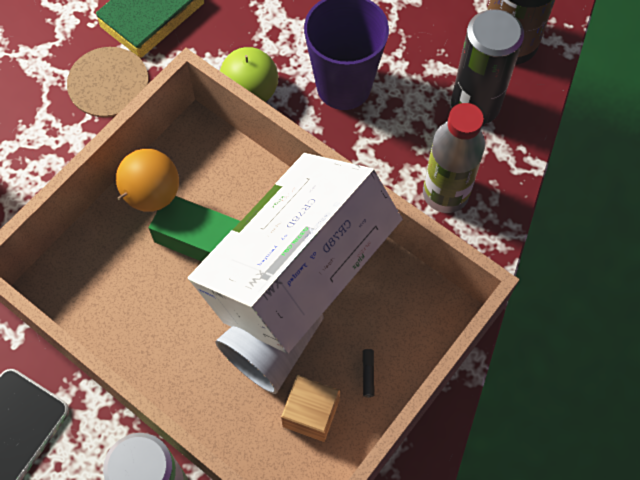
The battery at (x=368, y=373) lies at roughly 90.0cm from the camera.
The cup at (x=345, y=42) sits 101.8cm from the camera.
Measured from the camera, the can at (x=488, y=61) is 91.1cm away.
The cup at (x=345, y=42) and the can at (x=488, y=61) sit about 17.4cm from each other.
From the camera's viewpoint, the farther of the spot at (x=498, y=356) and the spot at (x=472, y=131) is the spot at (x=498, y=356).
